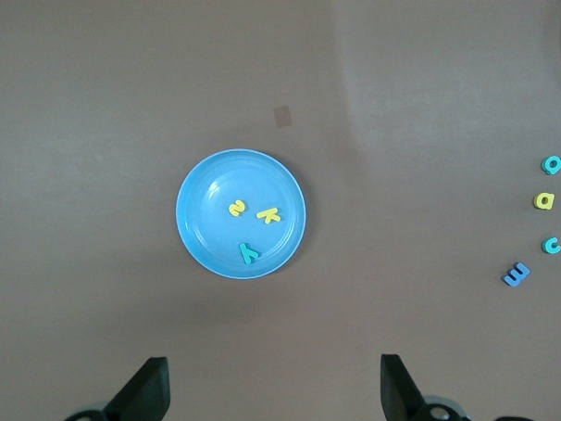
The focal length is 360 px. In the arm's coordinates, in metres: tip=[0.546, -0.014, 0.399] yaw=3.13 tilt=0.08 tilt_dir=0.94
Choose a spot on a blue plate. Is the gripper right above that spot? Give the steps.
Blue plate: pixel (250, 245)
Going straight down, the gripper lands at: (303, 229)
Offset right in the image ≈ -0.086 m
Offset up in the image ≈ -0.027 m
Image right, in the arm's axes = (cos(yaw), sin(yaw)) = (cos(3.13), sin(3.13)) = (-1.000, 0.012)
Image up, in the arm's axes = (-sin(yaw), cos(yaw)) = (-0.012, -1.000)
Move = offset right · image right + offset up · image up = -0.086 · (-1.000, 0.012) + (-0.027) · (-0.012, -1.000) = (0.086, 0.026) m
Goal = tip + move = (0.546, -0.014) + (0.086, 0.026) = (0.632, 0.012) m
Length of the move = √(0.086² + 0.026²) = 0.090 m
Lined up (within 0.02 m)? 0.090 ≥ 0.02, so no
